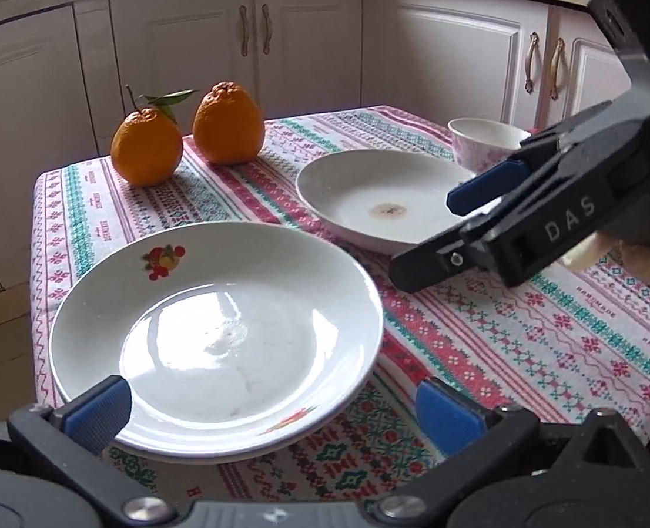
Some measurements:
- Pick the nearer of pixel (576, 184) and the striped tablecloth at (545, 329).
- Pixel (576, 184)
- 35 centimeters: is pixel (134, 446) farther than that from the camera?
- No
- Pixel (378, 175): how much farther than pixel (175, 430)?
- 24.5 centimeters
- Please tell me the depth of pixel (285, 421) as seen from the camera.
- 19.0 centimeters
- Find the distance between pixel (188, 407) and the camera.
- 20.7 centimeters
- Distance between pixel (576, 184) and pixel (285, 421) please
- 15.4 centimeters
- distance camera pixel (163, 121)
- 41.3 centimeters
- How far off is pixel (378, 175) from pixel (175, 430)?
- 32.2 centimeters
